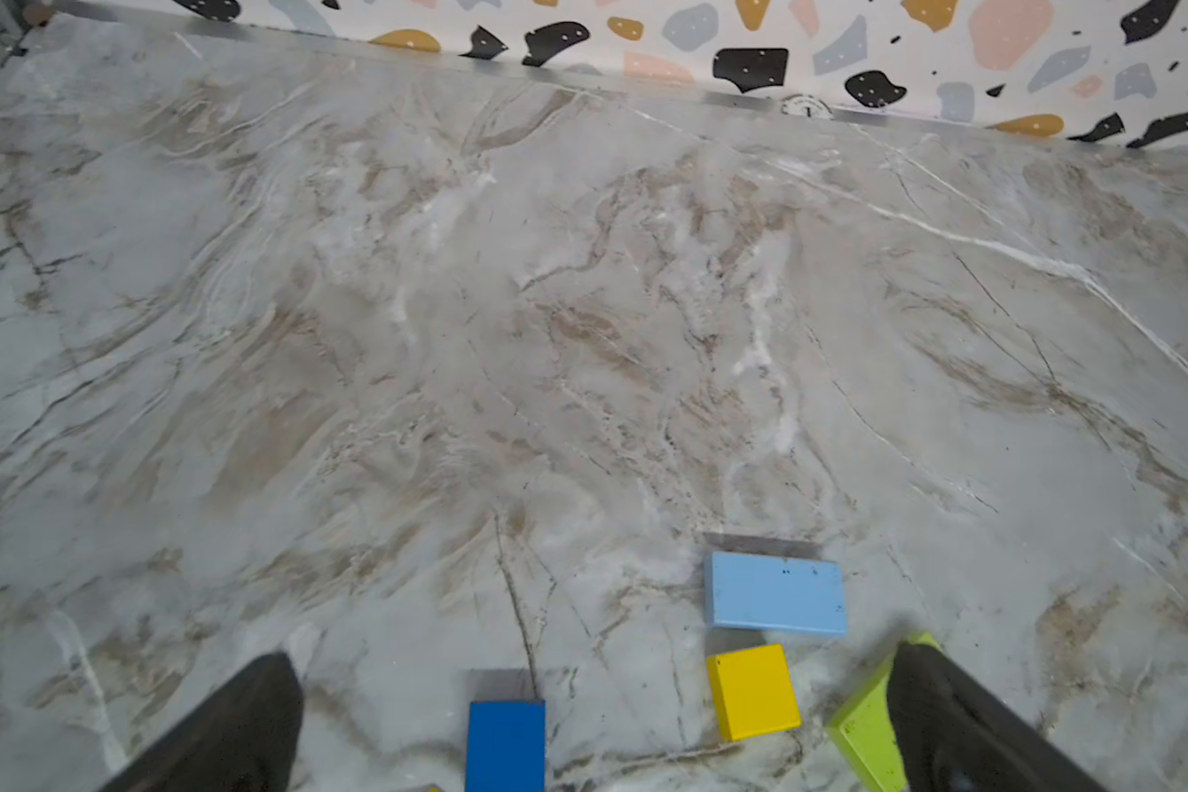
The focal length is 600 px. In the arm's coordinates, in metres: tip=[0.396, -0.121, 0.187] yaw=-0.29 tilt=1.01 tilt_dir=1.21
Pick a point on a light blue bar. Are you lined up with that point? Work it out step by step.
Light blue bar: pixel (760, 592)
Spot straight below the gripper: (545, 721)
Gap right in the image: about 0.094 m
Gap up in the image: about 0.046 m
Image right, in the arm's axes = (cos(yaw), sin(yaw)) = (cos(-0.29), sin(-0.29)) = (0.958, -0.286)
Image up, in the arm's axes = (-sin(yaw), cos(yaw)) = (0.286, 0.958)
Move = gap right * image right + gap up * image up = 0.094 * (0.958, -0.286) + 0.046 * (0.286, 0.958) = (0.103, 0.017) m
New position = tip + move = (0.396, -0.121) + (0.103, 0.017) = (0.499, -0.104) m
Distance to move = sqrt(0.103^2 + 0.017^2) = 0.104 m
Lined up (within 0.02 m)? 0.104 >= 0.02, so no
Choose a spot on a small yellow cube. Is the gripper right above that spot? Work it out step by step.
Small yellow cube: pixel (748, 673)
Spot straight below the gripper: (545, 721)
Gap right in the image: about 0.084 m
Gap up in the image: about 0.016 m
Image right, in the arm's axes = (cos(yaw), sin(yaw)) = (cos(-0.29), sin(-0.29)) = (0.958, -0.286)
Image up, in the arm's axes = (-sin(yaw), cos(yaw)) = (0.286, 0.958)
Move = gap right * image right + gap up * image up = 0.084 * (0.958, -0.286) + 0.016 * (0.286, 0.958) = (0.085, -0.009) m
New position = tip + move = (0.396, -0.121) + (0.085, -0.009) = (0.481, -0.130) m
Distance to move = sqrt(0.085^2 + (-0.009)^2) = 0.085 m
Lined up (within 0.02 m)? 0.085 >= 0.02, so no
